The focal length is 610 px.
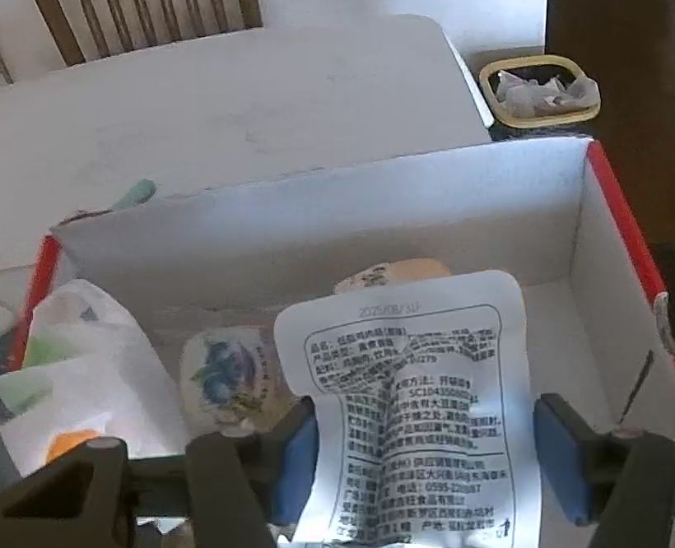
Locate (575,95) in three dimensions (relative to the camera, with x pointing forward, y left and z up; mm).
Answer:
(1127, -468, 359)

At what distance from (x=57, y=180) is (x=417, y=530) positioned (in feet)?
1.557

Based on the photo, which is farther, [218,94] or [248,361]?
[218,94]

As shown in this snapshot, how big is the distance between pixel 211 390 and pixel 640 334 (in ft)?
0.621

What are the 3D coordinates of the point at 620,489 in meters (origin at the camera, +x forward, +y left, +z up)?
(0.075, -0.038, -0.031)

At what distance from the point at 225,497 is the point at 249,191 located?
21.2 centimetres

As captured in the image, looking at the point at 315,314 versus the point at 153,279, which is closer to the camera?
the point at 315,314

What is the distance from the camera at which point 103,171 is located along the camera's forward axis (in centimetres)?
48.5

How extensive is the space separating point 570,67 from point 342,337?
1206 millimetres

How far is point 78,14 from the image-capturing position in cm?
109.1

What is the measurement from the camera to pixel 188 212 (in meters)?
0.285

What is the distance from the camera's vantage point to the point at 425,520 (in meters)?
0.123

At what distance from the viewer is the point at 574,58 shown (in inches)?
66.87

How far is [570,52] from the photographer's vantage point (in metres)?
1.722

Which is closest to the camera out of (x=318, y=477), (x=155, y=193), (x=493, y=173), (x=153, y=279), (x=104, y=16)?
(x=318, y=477)

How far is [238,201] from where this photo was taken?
28.2 centimetres

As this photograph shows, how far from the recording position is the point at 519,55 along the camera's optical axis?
127.7 cm

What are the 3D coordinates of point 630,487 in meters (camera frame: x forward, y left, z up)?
(0.076, -0.040, -0.031)

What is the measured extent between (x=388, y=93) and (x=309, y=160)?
0.095 meters

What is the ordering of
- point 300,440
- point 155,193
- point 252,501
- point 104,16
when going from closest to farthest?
point 252,501 → point 300,440 → point 155,193 → point 104,16

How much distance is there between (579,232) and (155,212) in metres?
0.211

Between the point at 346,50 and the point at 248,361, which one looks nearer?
the point at 248,361

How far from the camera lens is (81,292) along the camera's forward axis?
0.175 m
